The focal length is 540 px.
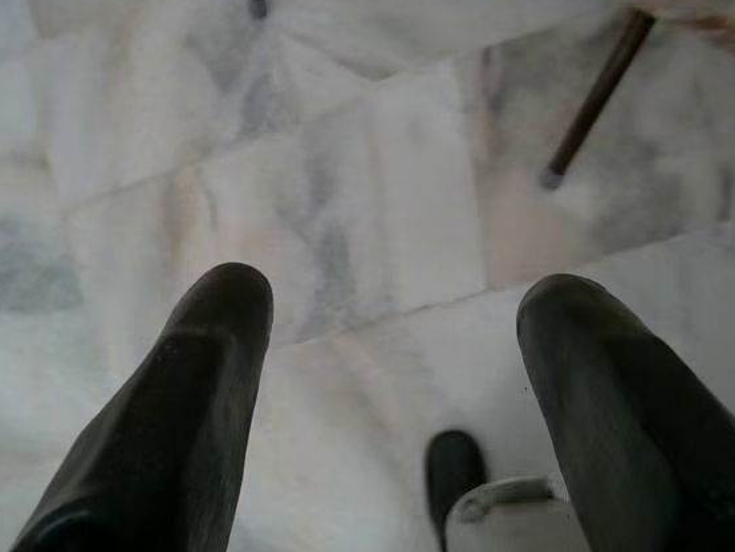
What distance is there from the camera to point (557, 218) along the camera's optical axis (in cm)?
64.6

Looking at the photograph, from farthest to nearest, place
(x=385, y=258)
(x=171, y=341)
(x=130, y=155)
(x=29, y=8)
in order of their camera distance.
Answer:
(x=29, y=8) > (x=130, y=155) > (x=385, y=258) > (x=171, y=341)

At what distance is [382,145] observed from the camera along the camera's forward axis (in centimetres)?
68.3

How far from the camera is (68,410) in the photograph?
0.678 meters

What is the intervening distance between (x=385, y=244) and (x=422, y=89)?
0.687 feet

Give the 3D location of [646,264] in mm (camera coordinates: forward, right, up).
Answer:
(629, 327, 14)

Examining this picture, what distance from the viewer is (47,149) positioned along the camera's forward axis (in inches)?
29.77

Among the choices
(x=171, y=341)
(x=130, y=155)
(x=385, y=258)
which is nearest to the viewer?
(x=171, y=341)

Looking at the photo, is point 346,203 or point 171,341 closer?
point 171,341

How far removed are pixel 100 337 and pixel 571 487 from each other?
2.345 feet

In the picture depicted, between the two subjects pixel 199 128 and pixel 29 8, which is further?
pixel 29 8

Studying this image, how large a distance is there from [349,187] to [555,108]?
0.275 metres

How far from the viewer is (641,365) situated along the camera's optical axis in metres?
0.070

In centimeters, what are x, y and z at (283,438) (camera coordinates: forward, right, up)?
(64.0, -10.1, -19.4)

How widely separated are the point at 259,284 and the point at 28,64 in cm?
91.7

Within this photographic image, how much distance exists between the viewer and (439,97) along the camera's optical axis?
687 mm

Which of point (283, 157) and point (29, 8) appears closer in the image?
point (283, 157)

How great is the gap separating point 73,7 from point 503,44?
64.5 centimetres

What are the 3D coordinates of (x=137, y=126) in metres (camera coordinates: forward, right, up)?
(0.735, -0.318, 0.207)

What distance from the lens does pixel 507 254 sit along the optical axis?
25.38 inches

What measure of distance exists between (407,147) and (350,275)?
0.177 metres

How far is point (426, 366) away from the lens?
0.634 m

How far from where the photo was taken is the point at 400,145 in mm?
681
